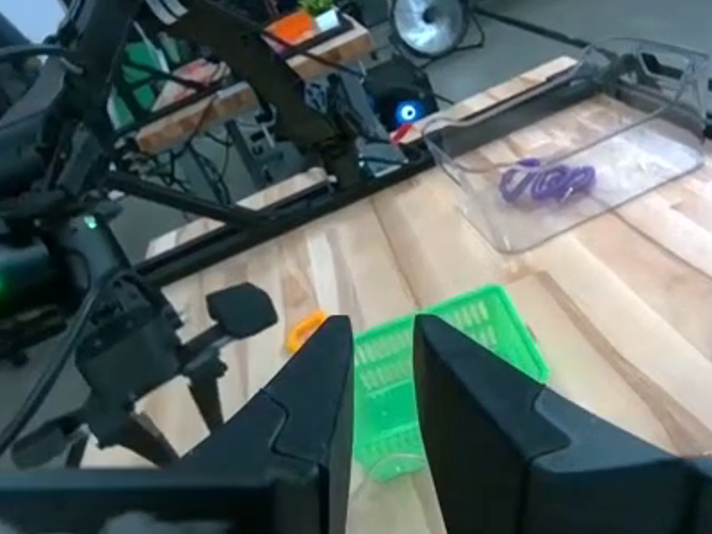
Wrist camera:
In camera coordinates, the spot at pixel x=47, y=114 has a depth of 14.4in.
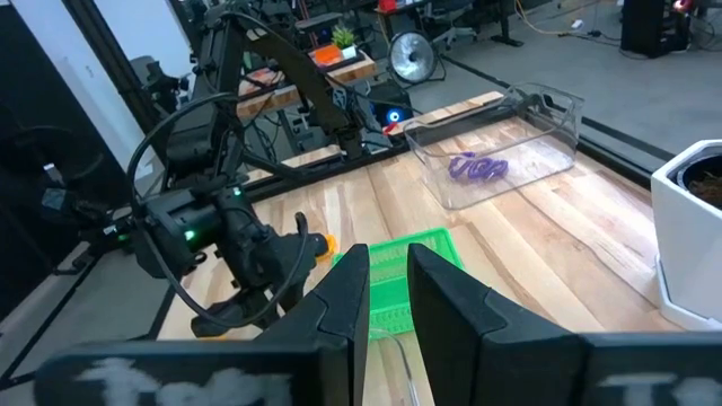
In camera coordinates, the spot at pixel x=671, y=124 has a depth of 84.4in.
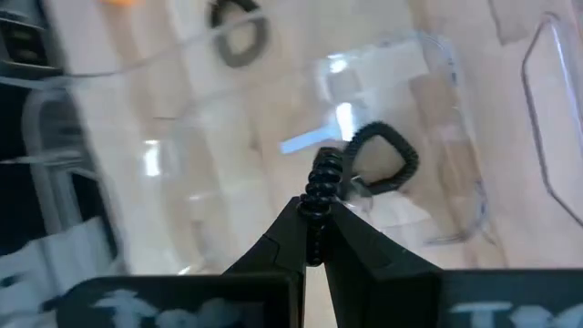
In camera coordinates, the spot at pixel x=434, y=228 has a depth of 8.0in.
